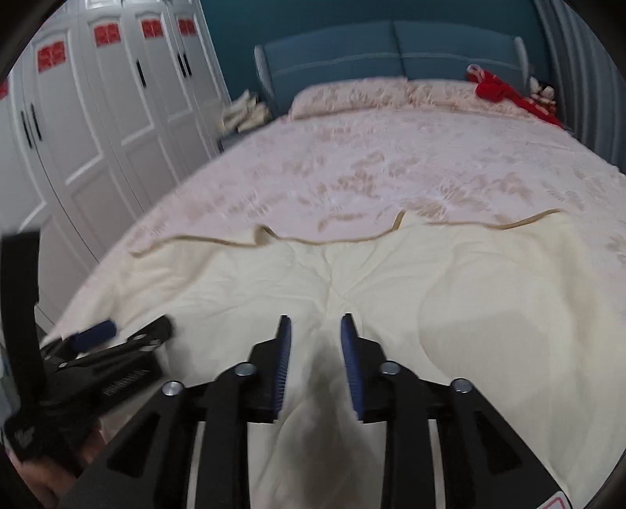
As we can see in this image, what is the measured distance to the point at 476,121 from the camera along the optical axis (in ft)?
2.236

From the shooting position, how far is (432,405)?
61 millimetres

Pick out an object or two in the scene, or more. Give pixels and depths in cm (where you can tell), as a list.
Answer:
- teal headboard (391, 51)
- bed (391, 176): 39.6 cm

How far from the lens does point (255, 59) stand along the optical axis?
1.246 metres

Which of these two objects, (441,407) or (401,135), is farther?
(401,135)

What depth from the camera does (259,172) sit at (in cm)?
56.4

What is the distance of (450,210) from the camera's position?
28.5cm

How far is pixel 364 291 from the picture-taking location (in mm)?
170

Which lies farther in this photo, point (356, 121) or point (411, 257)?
point (356, 121)

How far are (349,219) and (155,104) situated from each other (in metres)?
1.532

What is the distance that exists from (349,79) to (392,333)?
5.238 ft

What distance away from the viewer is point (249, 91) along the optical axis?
1556mm

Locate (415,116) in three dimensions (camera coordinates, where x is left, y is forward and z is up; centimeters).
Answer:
(-40.3, 77.5, 58.3)

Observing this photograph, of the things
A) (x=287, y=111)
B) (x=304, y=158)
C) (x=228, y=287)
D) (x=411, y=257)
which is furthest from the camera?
(x=287, y=111)

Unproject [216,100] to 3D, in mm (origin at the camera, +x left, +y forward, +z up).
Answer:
(789, 1517, 1321)

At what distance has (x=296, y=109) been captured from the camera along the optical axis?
1124mm

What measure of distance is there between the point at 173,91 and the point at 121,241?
132.6cm

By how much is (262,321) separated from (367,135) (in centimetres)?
65.6
